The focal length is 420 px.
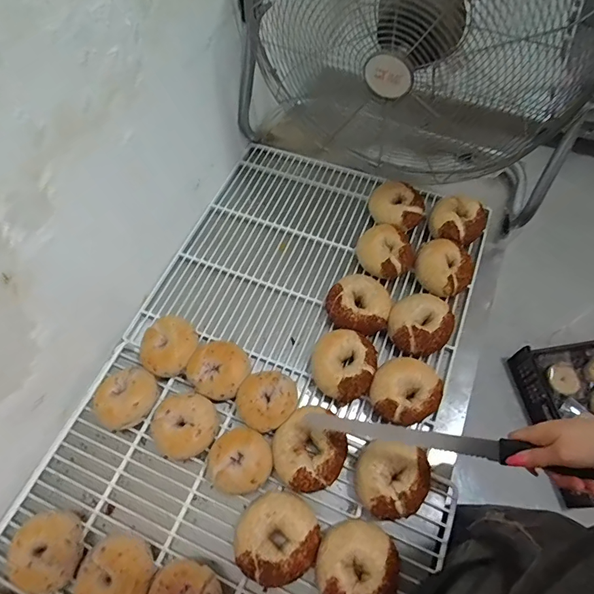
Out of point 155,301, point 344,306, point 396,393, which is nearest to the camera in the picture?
point 396,393

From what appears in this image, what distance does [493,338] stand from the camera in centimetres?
148.0

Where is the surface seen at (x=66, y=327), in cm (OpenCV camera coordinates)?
(-33.2, 4.3, 61.5)

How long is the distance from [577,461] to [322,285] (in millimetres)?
481

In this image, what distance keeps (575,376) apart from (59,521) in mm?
1373

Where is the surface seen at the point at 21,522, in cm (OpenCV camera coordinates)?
(-40.2, 32.8, 63.1)

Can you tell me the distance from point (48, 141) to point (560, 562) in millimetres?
640

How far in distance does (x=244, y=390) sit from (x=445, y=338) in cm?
33.6

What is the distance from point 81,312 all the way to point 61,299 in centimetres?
5.3

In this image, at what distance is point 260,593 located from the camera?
57.8 centimetres

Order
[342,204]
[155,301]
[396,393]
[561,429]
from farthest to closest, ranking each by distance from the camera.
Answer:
1. [342,204]
2. [155,301]
3. [396,393]
4. [561,429]

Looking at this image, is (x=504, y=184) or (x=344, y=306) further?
(x=504, y=184)

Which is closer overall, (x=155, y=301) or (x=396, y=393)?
(x=396, y=393)

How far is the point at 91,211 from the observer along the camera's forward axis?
1.915ft

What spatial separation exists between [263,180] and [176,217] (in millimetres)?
225

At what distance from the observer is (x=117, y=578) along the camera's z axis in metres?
0.558

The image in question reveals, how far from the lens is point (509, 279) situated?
184.9cm

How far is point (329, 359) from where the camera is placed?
679mm

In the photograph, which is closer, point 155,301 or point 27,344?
point 27,344

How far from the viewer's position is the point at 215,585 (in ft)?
1.820

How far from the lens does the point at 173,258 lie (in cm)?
80.8

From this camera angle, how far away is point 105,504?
641 mm

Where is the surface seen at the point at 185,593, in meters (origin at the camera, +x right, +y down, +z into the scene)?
(-0.141, 0.376, 0.546)
